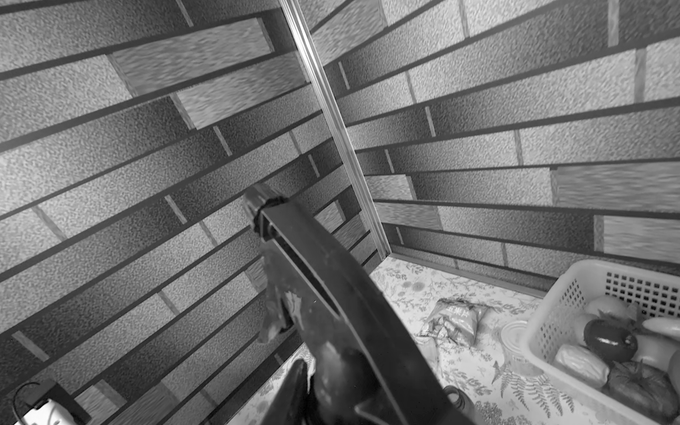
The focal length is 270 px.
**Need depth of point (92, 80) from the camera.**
556 mm.

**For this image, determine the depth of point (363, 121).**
825 mm.

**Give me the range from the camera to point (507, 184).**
605 mm.

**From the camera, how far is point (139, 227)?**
616 mm.

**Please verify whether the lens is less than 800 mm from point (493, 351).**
Yes.

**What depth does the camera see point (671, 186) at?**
417 mm.

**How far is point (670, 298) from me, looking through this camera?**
446 mm.

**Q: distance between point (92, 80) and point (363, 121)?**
617 mm.

